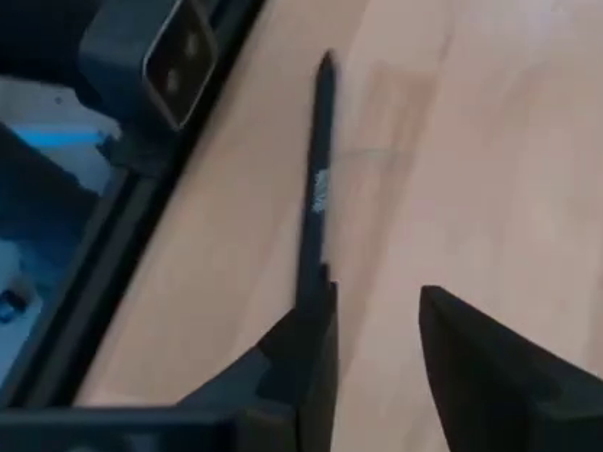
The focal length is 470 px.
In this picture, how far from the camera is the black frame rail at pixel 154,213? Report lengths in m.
About 0.212 meters.
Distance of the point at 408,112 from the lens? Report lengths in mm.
About 222 millimeters.
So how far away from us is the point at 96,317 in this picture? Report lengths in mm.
About 197 millimeters.
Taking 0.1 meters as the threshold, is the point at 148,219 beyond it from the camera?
Yes.
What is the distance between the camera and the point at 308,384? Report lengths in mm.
About 61 millimeters.
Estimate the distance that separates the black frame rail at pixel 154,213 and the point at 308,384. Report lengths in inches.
About 6.5 inches.
